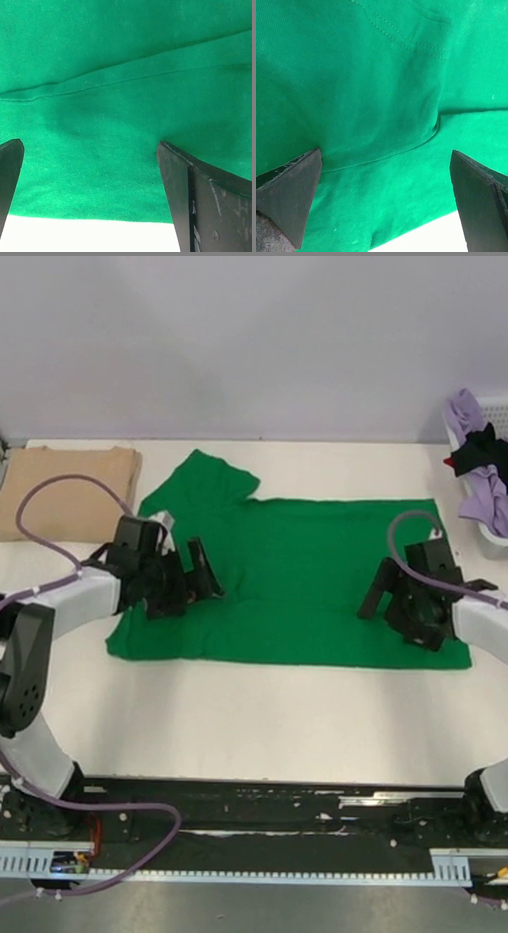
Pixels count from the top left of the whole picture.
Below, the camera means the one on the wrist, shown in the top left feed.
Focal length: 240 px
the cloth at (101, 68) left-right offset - Right by 0.006 m.
